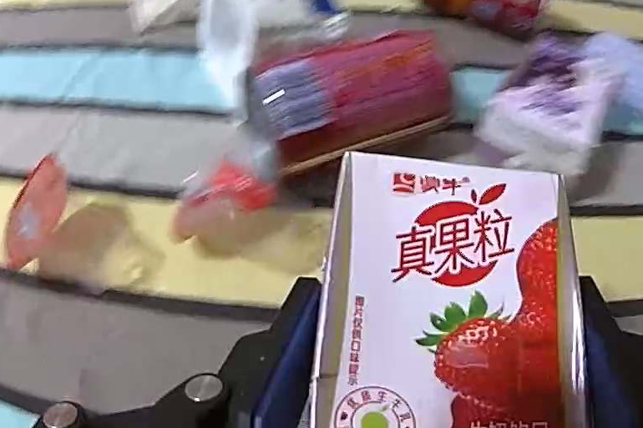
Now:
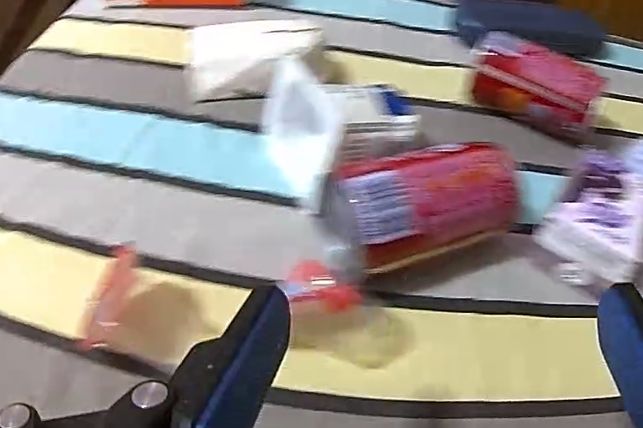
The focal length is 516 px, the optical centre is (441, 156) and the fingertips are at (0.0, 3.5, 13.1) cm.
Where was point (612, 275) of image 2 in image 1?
[563, 167]
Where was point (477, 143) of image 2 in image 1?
[407, 32]
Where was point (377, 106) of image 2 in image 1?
[304, 7]
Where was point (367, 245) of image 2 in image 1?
[281, 141]
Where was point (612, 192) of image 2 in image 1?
[564, 78]
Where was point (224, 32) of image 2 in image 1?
out of view
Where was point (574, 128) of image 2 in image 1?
[528, 26]
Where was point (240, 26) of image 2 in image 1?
out of view
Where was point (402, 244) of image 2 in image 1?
[318, 136]
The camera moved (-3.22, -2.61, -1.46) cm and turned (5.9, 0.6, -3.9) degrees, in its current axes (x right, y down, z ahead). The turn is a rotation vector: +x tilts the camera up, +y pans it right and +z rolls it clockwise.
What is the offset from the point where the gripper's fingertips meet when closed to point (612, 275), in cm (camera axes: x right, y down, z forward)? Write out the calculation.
Same point in image 1: (563, 167)
Lens distortion: too large to triangulate
Depth: about 22.8 cm
Right of the camera: about 8.0 cm
Down from the camera: about 5.6 cm
Offset = (right, down, depth) - fingertips = (8.0, 5.6, 22.8) - (0.0, 3.5, 13.1) = (8.0, 2.1, 9.7) cm
Between the fingers? no
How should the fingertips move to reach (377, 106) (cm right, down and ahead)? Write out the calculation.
Same point in image 1: (304, 7)
Lens distortion: too large to triangulate
Depth: about 25.0 cm
Right of the camera = (x - centre x) * depth / focal length = (377 - 441) * 25.0 / 516 = -3.1 cm
Down from the camera = (y - centre y) * depth / focal length = (106 - 156) * 25.0 / 516 = -2.4 cm
Offset = (right, down, depth) - fingertips = (-3.1, -2.4, 25.0) - (0.0, 3.5, 13.1) = (-3.1, -5.9, 11.9) cm
Between the fingers? no
